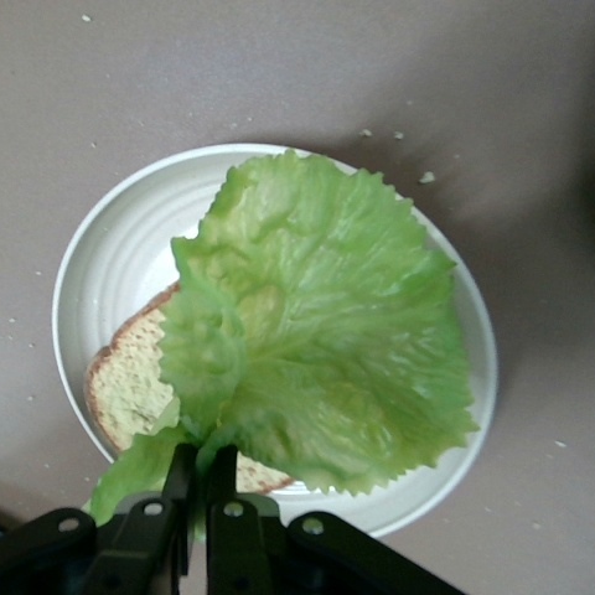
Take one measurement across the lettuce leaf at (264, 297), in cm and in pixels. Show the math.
Actual size ≈ 10.5 cm
Opposite edges: (250, 159), (283, 472)
Size in pixels = √((283 − 250)² + (472 − 159)²) = 315 px
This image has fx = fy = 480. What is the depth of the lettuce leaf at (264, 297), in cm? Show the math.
Distance from the camera = focal length × actual size ÷ size in pixels = 480 × 10.5 ÷ 315 = 16.0 cm
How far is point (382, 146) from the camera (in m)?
0.190
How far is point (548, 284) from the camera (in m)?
0.190
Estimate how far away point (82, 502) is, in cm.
31.8
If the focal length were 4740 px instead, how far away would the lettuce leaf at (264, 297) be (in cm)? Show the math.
Distance from the camera = focal length × actual size ÷ size in pixels = 4740 × 10.5 ÷ 315 = 158.0 cm
